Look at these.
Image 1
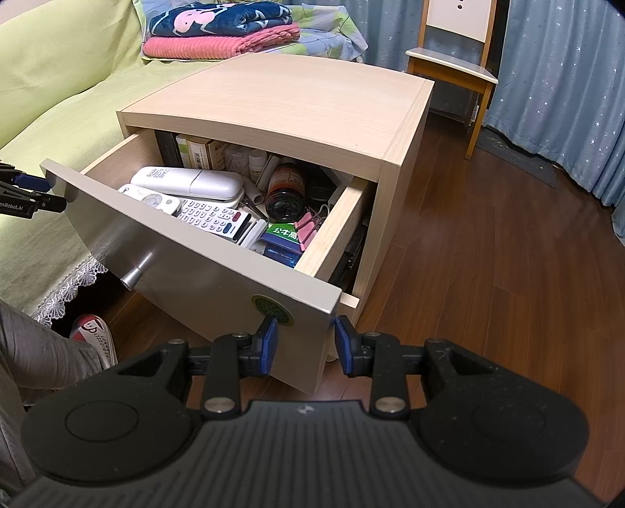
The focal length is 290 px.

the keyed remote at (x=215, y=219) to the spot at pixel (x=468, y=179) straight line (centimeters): 115.7
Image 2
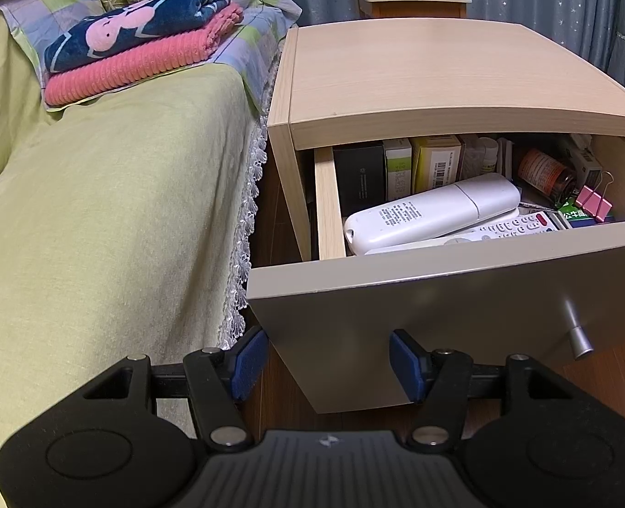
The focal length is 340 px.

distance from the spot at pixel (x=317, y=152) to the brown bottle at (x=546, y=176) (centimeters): 23.0
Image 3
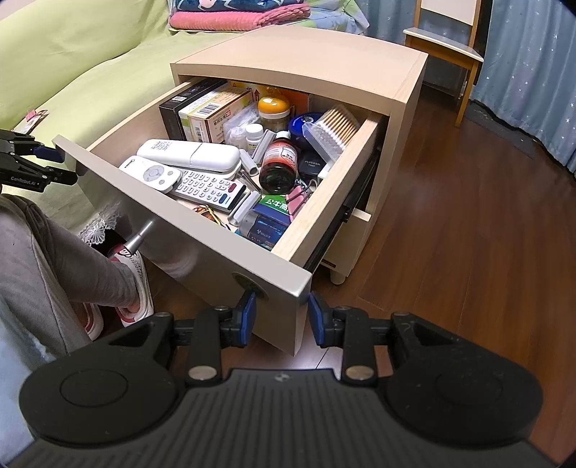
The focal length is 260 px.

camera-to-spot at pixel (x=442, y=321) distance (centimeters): 57.9
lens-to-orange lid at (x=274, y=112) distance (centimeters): 35.3
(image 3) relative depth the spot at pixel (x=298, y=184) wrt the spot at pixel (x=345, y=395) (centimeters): 28.5
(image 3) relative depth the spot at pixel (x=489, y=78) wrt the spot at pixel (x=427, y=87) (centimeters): -36.8
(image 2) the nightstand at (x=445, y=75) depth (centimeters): 26.3
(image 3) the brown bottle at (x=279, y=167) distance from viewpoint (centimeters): 30.9
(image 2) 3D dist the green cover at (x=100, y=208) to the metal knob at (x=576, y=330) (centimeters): 43.1
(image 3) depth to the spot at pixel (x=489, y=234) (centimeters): 73.5
